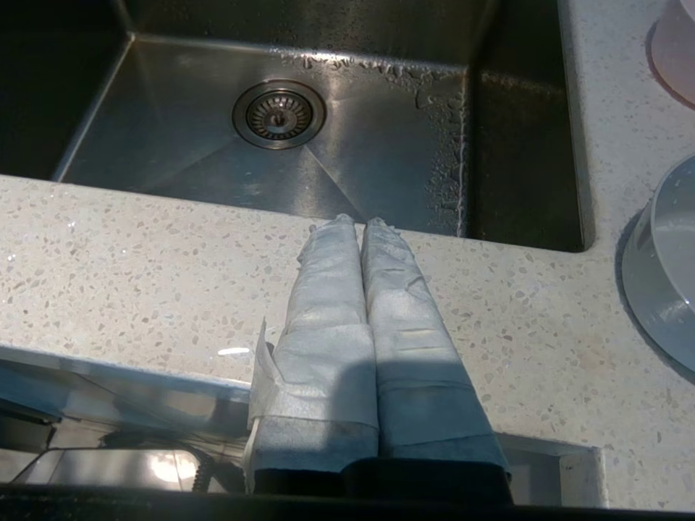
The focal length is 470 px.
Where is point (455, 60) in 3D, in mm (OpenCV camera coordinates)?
(137, -257, 611)

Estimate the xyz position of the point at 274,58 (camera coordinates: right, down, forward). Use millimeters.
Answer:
(-99, -270, 616)

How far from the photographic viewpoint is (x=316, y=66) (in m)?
0.613

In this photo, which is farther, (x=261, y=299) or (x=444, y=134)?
(x=444, y=134)

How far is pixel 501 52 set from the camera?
509mm

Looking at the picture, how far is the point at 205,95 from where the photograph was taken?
58.4 cm

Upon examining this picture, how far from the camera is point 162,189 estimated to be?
0.518m

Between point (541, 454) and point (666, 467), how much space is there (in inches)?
1.79

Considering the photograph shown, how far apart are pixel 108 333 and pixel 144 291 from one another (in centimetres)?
2.6

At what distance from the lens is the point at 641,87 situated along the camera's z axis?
0.313 metres

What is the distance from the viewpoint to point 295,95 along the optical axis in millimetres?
594

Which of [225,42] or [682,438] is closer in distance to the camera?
[682,438]

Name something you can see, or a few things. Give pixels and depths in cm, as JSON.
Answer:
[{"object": "sink", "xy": [193, 145], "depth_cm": 54.8}]

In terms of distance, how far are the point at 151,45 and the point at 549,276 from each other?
605mm

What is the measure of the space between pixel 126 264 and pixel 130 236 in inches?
0.65

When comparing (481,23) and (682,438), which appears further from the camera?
(481,23)

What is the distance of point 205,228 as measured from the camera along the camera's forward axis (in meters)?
0.246

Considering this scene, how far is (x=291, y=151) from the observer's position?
1.826ft
